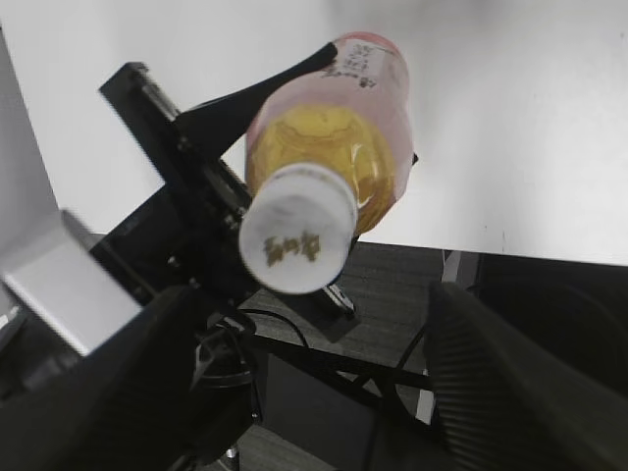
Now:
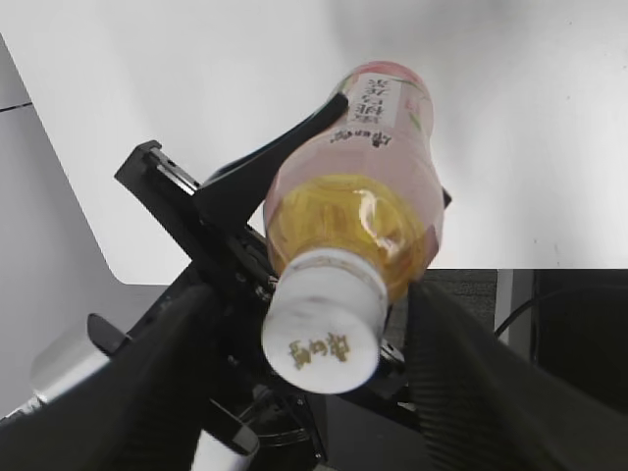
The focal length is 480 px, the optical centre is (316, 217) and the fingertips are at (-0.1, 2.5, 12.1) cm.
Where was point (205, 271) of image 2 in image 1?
[177, 195]
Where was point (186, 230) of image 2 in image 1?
[163, 153]
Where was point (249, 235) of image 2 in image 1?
[223, 169]
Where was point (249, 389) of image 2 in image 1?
[205, 316]
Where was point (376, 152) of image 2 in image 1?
[362, 91]
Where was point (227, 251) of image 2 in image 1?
[200, 179]
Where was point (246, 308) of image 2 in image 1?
[213, 235]
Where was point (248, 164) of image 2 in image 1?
[235, 94]
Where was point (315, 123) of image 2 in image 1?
[310, 64]
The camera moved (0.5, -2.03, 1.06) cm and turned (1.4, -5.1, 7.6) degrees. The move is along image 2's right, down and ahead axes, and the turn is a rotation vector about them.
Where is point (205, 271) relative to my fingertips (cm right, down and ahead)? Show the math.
Same point in image 1: (177, 195)
Lens distortion: small
Without the rotation = (177, 195) rotated by (-1.4, 5.1, -7.6) degrees = (221, 222)
Parallax in y = 222 - 271 = -49 px
Pixels from centre = 222 - 217 = 5 px
Depth = (focal length × move down - pixels from centre × move ahead) / parallax = (480 × (-2.03) - 5 × 1.06) / (-49) = (-974.4 - 5.3) / (-49) = -979.7 / (-49) = 20.0 cm
Right of the camera = (x - centre x) × depth / focal length = (205 - 316) × 20.0 / 480 = -4.6 cm
Down from the camera = (y - centre y) × depth / focal length = (271 - 217) × 20.0 / 480 = 2.2 cm
From the fingertips = (right, down, depth) - fingertips = (-4.6, 2.2, 20.0) - (-0.1, 2.5, 12.1) = (-4.5, -0.3, 7.9) cm
Is that point where the fingertips would close? no
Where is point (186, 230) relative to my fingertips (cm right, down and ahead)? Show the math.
Same point in image 1: (163, 153)
Lens distortion: small
Without the rotation = (163, 153) rotated by (-1.4, 5.1, -7.6) degrees = (203, 184)
Parallax in y = 184 - 230 = -46 px
Pixels from centre = 184 - 217 = -33 px
Depth = (focal length × move down - pixels from centre × move ahead) / parallax = (480 × (-2.03) - (-33) × 1.06) / (-46) = (-974.4 - (-34.98)) / (-46) = -939.42 / (-46) = 20.4 cm
Right of the camera = (x - centre x) × depth / focal length = (186 - 316) × 20.4 / 480 = -5.5 cm
Down from the camera = (y - centre y) × depth / focal length = (230 - 217) × 20.4 / 480 = 0.6 cm
From the fingertips = (right, down, depth) - fingertips = (-5.5, 0.6, 20.4) - (-0.1, 2.5, 12.1) = (-5.4, -1.9, 8.3) cm
Is that point where the fingertips would close? no
